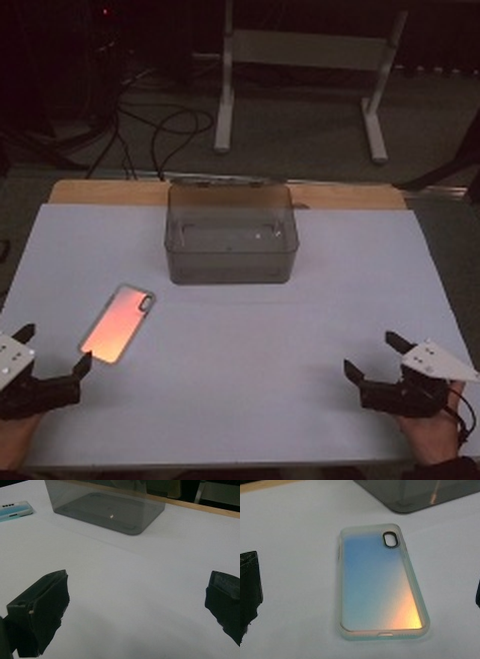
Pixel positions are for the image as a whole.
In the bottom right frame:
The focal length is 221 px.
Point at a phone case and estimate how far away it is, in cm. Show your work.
Location: (380, 581)
Edge pixels: (338, 583), (417, 580)
Apparent size = sqrt((417 - 338)^2 + (583 - 580)^2) = 79 px
True size: about 7.9 cm
Distance from the camera = focal length * true size / apparent size = 221 * 7.9 / 79 = 22.1 cm
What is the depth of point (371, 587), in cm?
21.6
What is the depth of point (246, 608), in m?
0.077
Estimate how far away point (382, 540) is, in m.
0.269
